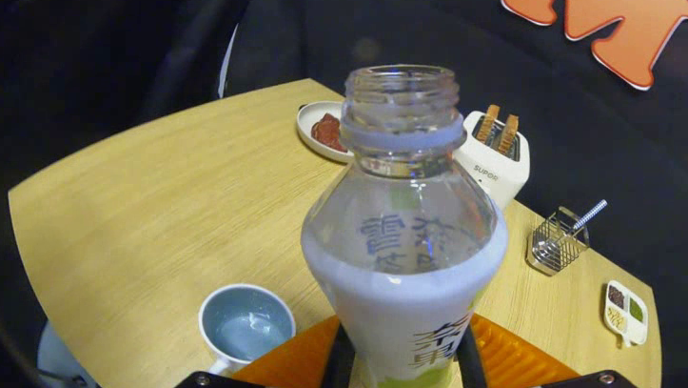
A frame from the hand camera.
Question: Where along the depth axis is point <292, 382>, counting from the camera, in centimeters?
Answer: 8.8 centimeters

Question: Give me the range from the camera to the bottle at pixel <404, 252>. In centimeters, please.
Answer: 7.5 centimeters

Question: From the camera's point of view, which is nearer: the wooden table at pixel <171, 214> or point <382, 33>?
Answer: the wooden table at pixel <171, 214>

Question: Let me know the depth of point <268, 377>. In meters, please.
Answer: 0.091 meters

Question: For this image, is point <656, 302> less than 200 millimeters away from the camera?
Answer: no

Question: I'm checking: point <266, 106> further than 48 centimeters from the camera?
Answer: yes

